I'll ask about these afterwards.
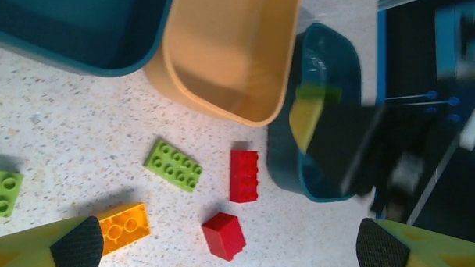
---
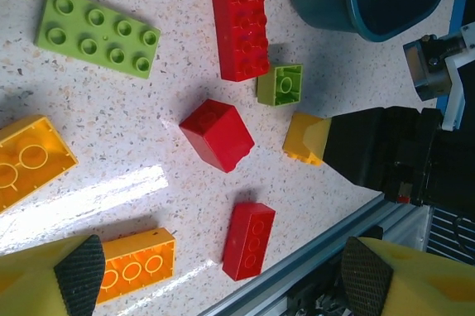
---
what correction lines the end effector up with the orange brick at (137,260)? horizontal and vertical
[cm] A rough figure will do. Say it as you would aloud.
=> Left six centimetres; down ten centimetres.
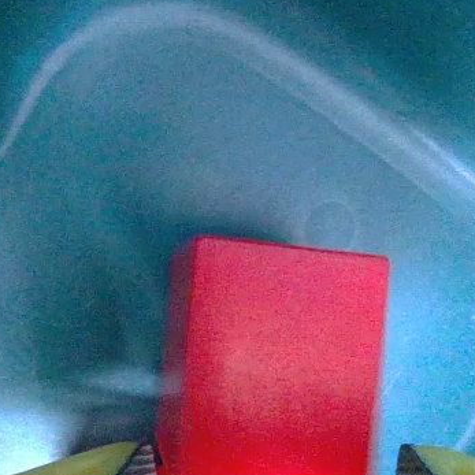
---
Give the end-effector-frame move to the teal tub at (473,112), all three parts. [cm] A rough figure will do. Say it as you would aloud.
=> Right four centimetres; up five centimetres; forward four centimetres.
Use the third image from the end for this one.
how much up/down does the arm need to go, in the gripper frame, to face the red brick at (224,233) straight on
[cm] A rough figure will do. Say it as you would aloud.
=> Down nineteen centimetres.
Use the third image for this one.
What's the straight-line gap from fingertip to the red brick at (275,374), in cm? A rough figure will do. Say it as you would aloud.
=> Two centimetres.
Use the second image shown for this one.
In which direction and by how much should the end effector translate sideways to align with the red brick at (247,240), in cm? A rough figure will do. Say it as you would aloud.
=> Right two centimetres.
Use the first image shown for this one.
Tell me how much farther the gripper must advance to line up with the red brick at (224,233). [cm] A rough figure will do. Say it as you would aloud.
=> Seventeen centimetres.
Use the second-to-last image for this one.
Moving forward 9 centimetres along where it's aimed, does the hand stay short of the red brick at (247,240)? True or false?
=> True.
